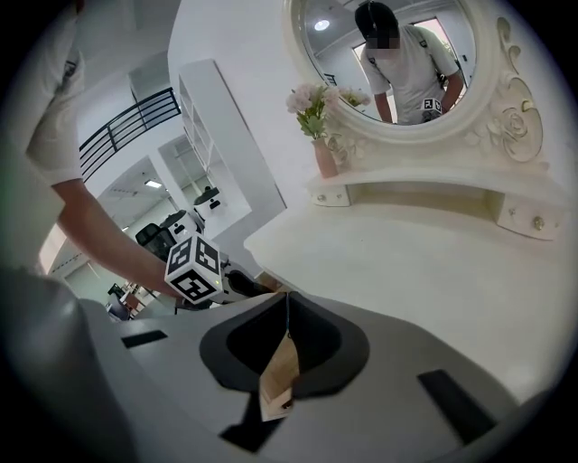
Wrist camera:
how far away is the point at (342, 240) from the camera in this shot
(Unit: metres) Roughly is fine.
0.31 metres.
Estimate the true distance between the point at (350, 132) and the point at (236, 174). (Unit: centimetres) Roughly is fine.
68 centimetres.
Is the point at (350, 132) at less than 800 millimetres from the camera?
Yes.
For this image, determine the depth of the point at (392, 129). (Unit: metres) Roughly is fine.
0.26 metres.
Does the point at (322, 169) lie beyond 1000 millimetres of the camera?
No.
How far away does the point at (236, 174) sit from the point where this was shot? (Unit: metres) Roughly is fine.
0.79 metres.
